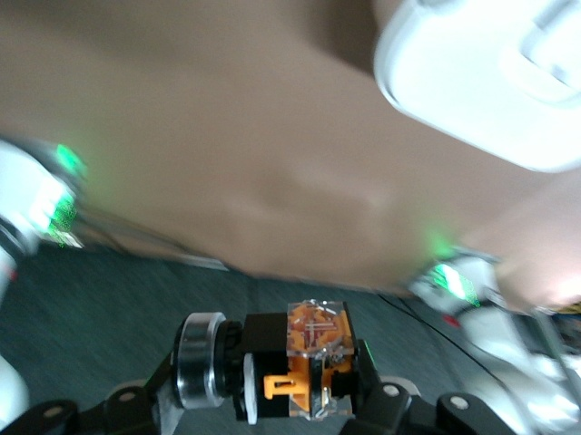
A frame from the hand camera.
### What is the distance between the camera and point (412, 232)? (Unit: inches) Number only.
32.7

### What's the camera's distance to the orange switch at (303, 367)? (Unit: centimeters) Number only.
12.1

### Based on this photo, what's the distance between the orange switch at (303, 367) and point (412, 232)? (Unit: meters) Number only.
0.761

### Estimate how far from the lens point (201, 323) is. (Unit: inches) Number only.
5.4

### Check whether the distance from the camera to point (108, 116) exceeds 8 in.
Yes

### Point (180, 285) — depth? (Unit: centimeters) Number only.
79.8

